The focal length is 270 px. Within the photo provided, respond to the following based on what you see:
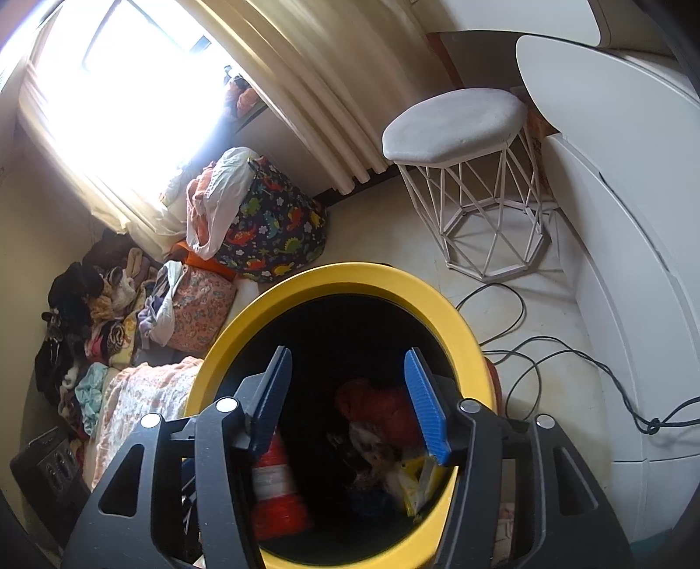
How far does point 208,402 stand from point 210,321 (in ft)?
4.199

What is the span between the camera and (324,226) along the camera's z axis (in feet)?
4.156

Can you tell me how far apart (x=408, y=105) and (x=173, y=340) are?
1608mm

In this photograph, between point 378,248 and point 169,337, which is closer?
point 378,248

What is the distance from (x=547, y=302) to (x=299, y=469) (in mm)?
665

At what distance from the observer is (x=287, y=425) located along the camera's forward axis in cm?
29.8

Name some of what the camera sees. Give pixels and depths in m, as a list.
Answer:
- white stool [459,127]: 0.416 m
- yellow wrapper [413,479]: 0.234 m

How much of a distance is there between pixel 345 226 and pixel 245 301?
0.674m

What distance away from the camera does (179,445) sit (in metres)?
0.061

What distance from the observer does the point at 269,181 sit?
3.380ft

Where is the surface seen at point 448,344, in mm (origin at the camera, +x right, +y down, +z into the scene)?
(60, 34, 150)

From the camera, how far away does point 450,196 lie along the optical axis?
0.886 m

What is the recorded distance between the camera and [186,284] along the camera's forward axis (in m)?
1.292

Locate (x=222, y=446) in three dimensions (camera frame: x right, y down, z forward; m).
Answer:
(-0.032, 0.041, 0.055)

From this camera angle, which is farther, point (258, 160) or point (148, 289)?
point (148, 289)

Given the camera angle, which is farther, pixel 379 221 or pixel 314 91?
pixel 379 221

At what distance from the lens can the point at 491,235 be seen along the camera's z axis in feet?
2.500

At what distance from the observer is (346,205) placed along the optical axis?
1.316 meters
